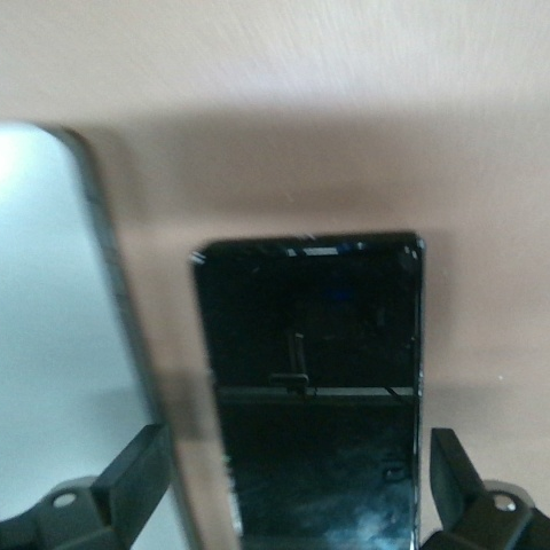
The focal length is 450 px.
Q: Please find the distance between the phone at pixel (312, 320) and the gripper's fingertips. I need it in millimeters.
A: 53
